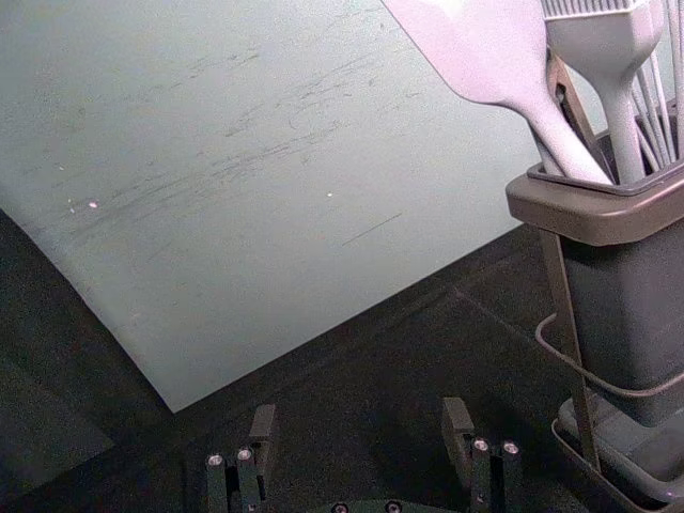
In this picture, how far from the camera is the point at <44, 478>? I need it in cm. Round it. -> 62 cm
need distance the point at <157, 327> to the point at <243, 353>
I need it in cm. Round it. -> 15 cm
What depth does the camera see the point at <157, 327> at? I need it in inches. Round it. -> 27 in
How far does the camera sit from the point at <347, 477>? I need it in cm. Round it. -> 42 cm
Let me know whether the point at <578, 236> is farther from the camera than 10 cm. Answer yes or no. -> yes
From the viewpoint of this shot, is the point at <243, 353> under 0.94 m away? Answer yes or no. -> yes
